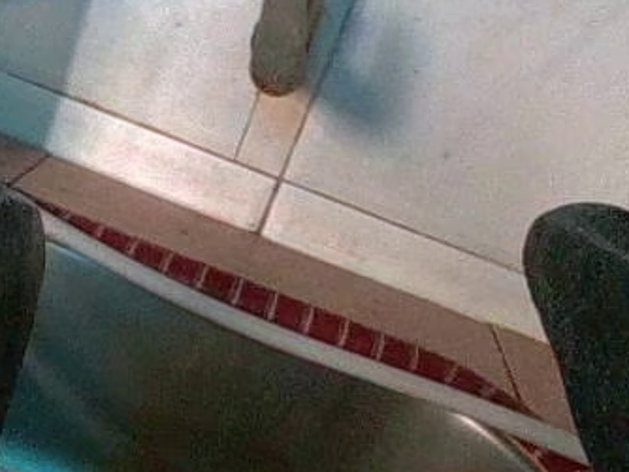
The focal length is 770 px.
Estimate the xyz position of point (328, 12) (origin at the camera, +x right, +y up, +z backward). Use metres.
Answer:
(0.007, 0.124, -0.415)

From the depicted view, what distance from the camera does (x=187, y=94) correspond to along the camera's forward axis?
0.43 meters

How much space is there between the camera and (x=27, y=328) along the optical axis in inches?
3.69

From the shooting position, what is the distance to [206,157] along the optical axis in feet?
1.46

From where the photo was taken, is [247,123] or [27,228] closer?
[27,228]

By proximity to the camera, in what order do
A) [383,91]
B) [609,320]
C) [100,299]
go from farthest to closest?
[383,91]
[100,299]
[609,320]

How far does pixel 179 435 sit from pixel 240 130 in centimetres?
17.4

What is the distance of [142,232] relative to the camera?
0.41 m

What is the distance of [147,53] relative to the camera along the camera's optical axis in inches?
16.68

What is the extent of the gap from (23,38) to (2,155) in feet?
0.23

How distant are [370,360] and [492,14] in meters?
0.20

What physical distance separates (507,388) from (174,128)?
231mm

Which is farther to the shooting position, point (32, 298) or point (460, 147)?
point (460, 147)

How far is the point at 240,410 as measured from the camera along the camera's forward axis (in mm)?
399

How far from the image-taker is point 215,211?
45.8 cm

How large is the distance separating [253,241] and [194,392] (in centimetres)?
9.8

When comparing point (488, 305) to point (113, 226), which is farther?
point (488, 305)

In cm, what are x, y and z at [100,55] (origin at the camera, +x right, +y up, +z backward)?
(-12.5, 10.5, -42.4)

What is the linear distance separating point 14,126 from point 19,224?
385 mm

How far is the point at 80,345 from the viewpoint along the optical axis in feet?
1.27

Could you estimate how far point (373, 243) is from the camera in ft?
1.53

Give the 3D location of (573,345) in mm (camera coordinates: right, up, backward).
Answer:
(31, -13, -97)

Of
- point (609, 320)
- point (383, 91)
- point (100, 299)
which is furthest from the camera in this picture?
point (383, 91)
